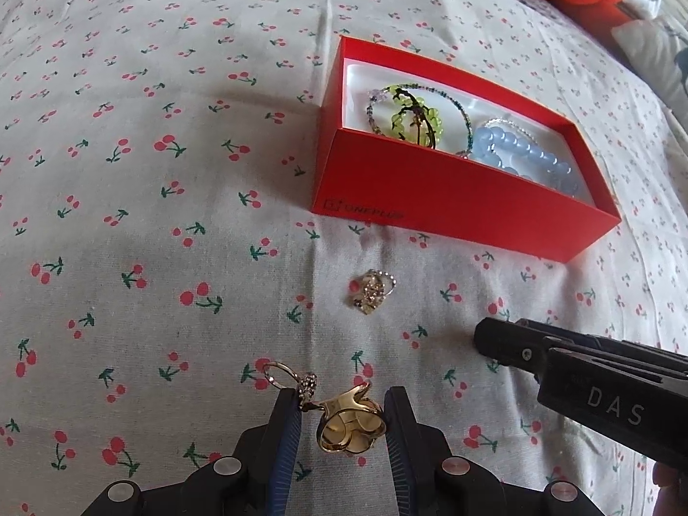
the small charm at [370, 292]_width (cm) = 1.4
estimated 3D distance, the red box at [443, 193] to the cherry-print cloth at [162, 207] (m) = 0.134
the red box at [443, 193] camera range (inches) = 6.3
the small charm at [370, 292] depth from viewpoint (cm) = 16.7
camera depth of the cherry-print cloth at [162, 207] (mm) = 149
